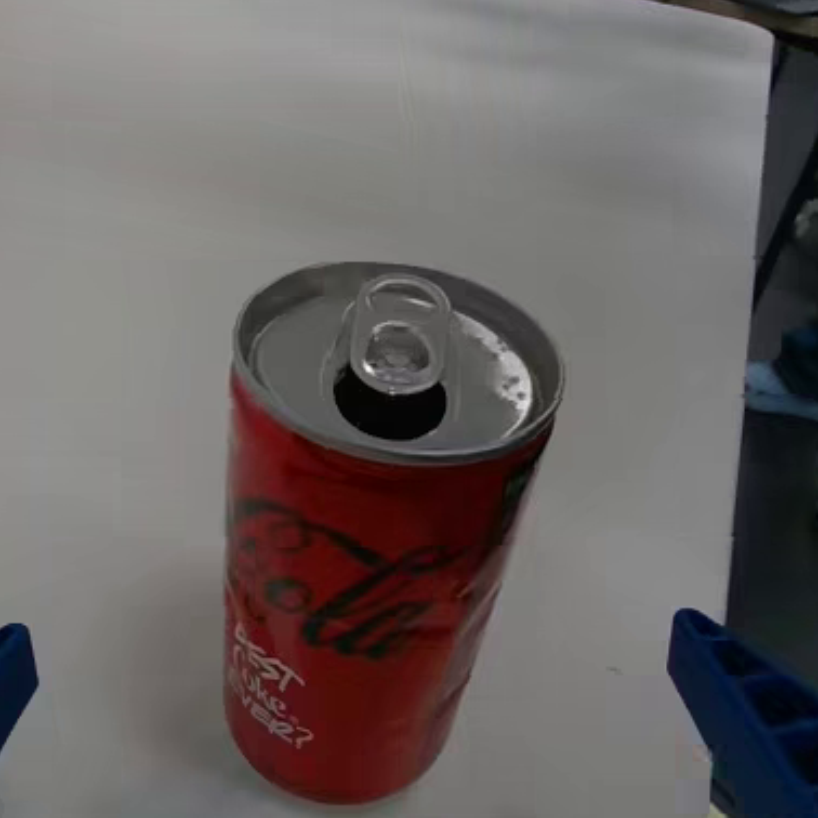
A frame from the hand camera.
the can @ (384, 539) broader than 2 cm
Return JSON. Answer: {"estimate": true}
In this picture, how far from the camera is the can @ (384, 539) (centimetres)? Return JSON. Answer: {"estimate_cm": 12.5}
